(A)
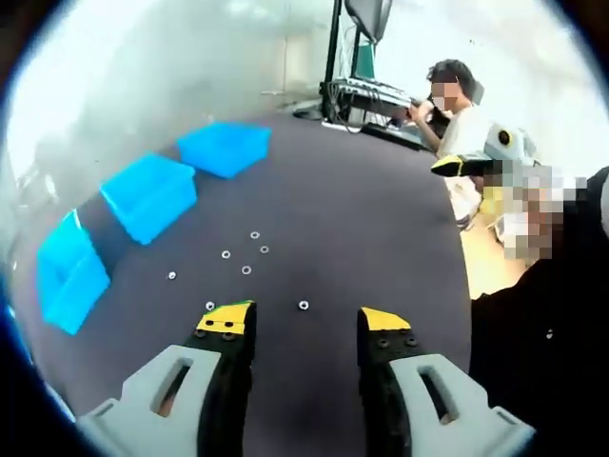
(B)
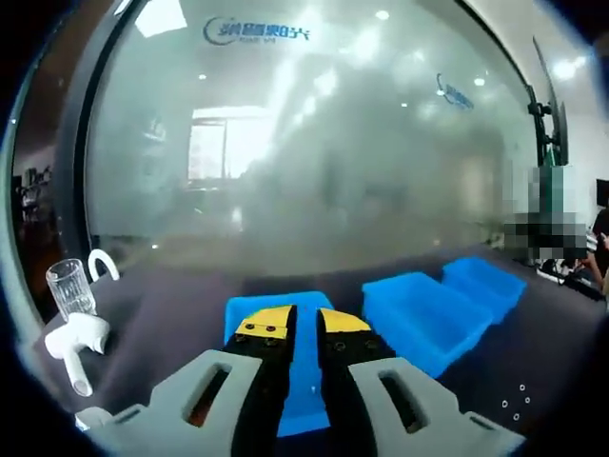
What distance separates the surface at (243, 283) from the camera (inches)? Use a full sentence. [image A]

The distance from the camera to the surface at (243, 283) is 7.1 inches.

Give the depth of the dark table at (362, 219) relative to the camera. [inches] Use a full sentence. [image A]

The range from the camera to the dark table at (362, 219) is 10.4 inches.

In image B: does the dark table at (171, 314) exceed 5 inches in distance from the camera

yes

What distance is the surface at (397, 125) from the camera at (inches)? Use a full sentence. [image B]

The scene depth at the surface at (397, 125) is 16.0 inches.

